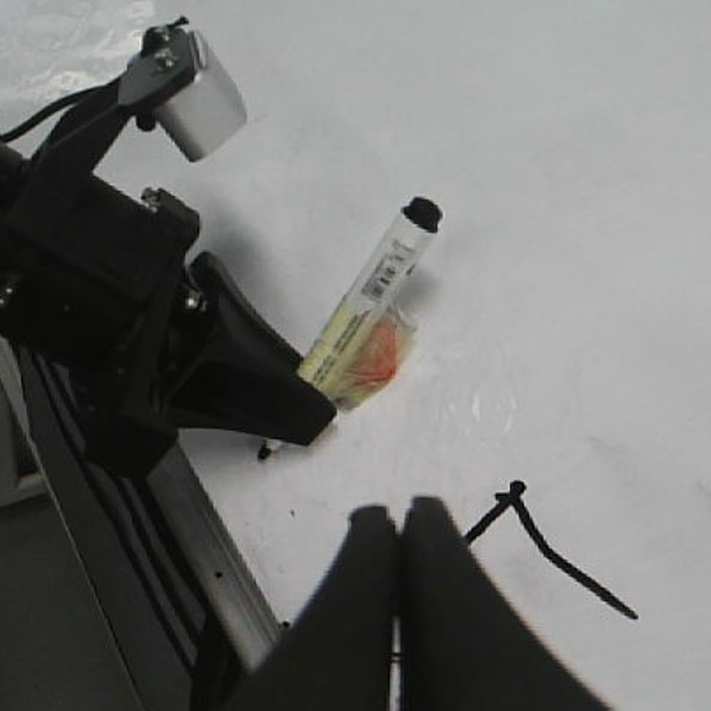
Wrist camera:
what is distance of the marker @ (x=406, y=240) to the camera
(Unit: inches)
13 in
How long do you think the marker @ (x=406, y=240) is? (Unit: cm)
9 cm
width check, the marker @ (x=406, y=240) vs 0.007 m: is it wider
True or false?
true
